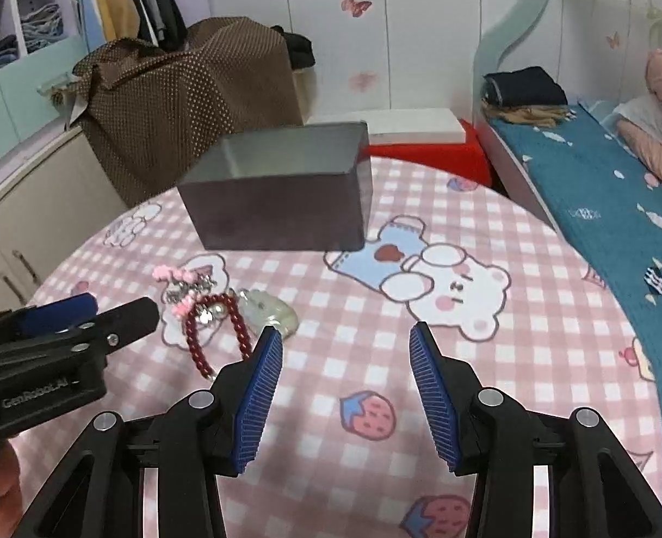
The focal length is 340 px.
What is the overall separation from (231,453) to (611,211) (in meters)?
0.981

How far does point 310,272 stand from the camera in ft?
0.817

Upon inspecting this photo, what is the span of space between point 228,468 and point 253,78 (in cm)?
95.2

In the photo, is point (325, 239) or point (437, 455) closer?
point (437, 455)

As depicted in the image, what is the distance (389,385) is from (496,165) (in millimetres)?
1208

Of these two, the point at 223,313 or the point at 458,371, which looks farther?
the point at 223,313

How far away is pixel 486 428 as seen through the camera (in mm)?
68

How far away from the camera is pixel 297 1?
1076 mm

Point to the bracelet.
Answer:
(215, 328)

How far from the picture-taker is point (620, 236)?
586mm

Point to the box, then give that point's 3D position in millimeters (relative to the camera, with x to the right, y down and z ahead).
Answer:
(283, 203), at (-34, -46, 234)

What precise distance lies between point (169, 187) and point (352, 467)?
945 millimetres

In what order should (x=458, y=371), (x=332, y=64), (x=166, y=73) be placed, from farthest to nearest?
(x=332, y=64) > (x=166, y=73) > (x=458, y=371)

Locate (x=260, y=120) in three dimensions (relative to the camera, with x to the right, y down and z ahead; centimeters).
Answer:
(-20.3, -41.7, 87.3)

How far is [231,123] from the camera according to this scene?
2.399 feet

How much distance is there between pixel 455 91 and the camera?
128.7 centimetres

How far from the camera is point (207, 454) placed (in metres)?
0.064

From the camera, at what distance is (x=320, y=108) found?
1.429m

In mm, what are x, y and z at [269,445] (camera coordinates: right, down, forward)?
(-33, 94, 160)
